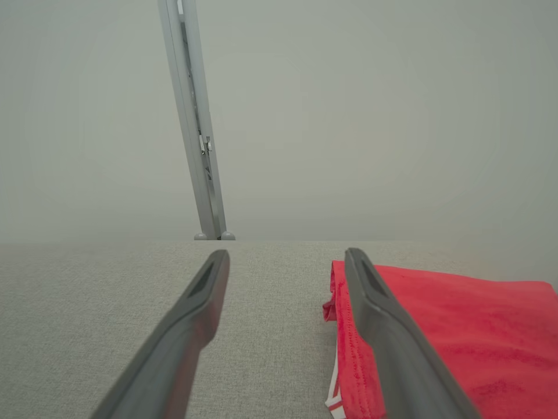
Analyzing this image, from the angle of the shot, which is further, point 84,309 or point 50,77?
point 50,77

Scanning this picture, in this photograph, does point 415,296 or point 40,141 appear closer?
point 415,296

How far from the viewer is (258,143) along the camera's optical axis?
0.725m

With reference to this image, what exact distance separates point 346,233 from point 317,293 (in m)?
0.439

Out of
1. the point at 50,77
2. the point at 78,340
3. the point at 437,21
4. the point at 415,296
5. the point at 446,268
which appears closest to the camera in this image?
the point at 415,296

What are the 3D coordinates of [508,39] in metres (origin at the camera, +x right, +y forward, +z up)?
(0.454, 0.568, 0.337)

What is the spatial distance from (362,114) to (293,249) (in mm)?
377

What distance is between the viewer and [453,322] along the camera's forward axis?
224mm

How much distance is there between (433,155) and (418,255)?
32.7 cm

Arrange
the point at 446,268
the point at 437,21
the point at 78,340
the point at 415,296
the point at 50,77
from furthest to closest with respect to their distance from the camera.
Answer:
the point at 50,77, the point at 437,21, the point at 446,268, the point at 78,340, the point at 415,296

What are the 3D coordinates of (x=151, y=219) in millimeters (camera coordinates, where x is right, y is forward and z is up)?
(-366, 831, -28)

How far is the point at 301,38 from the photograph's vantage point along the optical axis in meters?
0.631

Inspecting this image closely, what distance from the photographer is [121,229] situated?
33.67 inches

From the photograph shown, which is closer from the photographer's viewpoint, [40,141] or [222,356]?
[222,356]

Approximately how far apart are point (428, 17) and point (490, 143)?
0.300m

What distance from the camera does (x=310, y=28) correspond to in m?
0.622

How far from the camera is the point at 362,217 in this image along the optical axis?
0.758 meters

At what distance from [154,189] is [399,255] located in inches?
25.34

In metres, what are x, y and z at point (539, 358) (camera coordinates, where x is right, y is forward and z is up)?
(0.199, 0.202, -0.114)

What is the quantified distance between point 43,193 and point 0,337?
0.685 meters

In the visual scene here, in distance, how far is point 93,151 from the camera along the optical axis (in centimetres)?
77.3

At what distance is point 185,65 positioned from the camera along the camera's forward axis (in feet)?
2.254

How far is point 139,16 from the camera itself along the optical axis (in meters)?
0.646
